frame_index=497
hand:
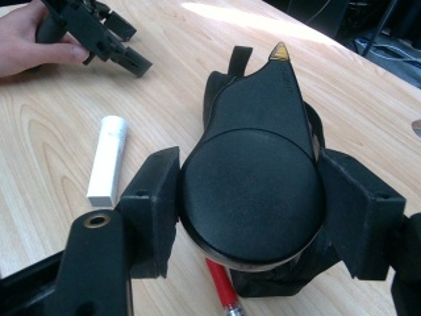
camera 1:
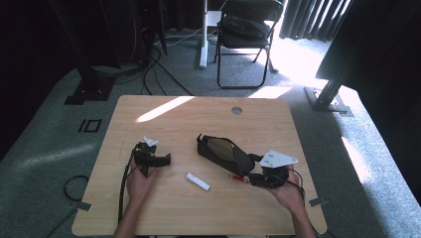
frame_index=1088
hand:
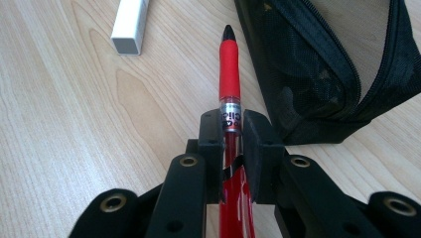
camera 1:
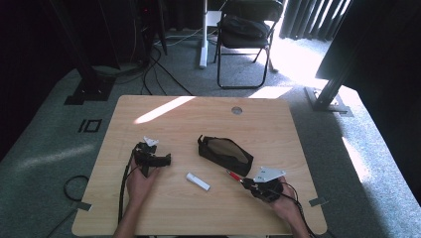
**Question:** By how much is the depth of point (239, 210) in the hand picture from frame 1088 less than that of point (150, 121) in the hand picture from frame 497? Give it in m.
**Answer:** 0.23 m

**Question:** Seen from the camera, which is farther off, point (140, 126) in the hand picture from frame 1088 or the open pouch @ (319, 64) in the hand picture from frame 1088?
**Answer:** point (140, 126) in the hand picture from frame 1088

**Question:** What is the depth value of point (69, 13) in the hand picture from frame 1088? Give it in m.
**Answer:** 0.21 m

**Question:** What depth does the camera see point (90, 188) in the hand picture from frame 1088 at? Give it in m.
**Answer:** 0.13 m

